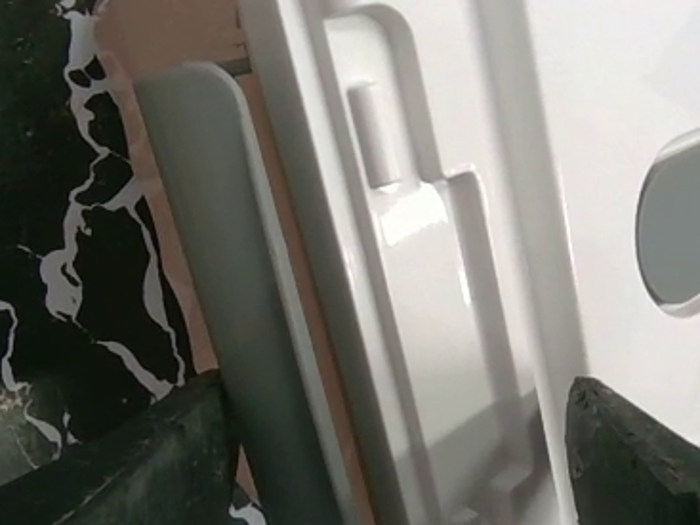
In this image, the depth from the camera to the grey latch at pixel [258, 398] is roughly 5.1 inches.
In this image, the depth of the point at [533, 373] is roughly 5.5 inches.
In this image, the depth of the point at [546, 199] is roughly 5.5 inches.
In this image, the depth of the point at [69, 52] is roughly 9.7 inches.
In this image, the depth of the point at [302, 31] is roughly 4.5 inches.
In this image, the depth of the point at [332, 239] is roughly 4.6 inches.
